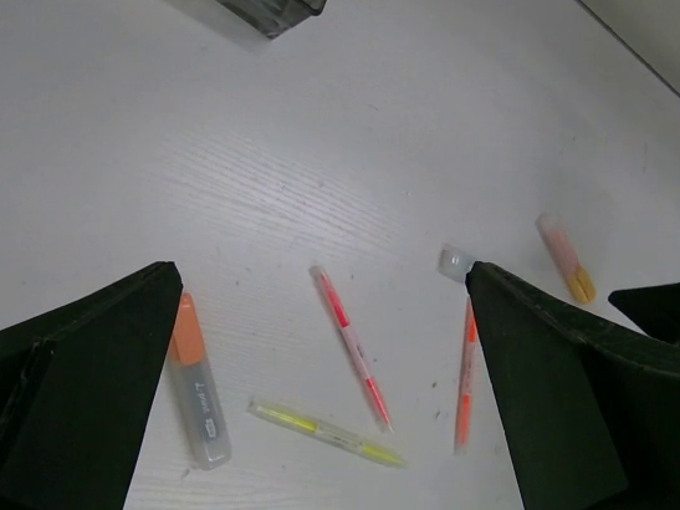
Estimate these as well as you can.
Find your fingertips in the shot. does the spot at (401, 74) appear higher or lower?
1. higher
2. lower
1

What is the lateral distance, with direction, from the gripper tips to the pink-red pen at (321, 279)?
Left 0.4 inches

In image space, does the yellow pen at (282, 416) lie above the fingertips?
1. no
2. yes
1

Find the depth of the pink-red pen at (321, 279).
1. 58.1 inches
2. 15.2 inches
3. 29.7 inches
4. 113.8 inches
2

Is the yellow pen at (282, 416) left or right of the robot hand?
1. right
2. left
2

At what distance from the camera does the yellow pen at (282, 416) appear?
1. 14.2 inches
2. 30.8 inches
1

